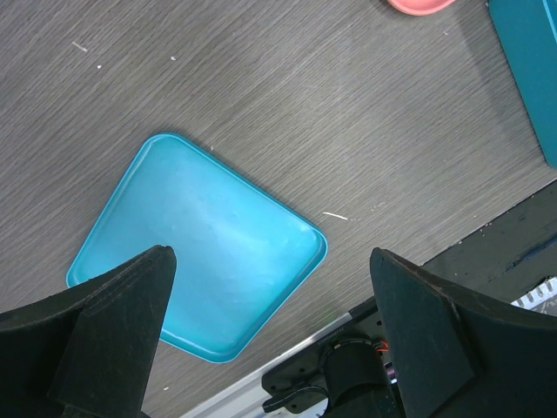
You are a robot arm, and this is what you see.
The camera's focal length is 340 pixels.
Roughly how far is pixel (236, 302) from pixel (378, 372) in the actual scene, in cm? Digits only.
15.1

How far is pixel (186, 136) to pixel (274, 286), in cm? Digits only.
16.5

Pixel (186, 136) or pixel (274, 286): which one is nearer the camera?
pixel (186, 136)

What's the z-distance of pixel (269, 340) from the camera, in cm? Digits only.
36.7

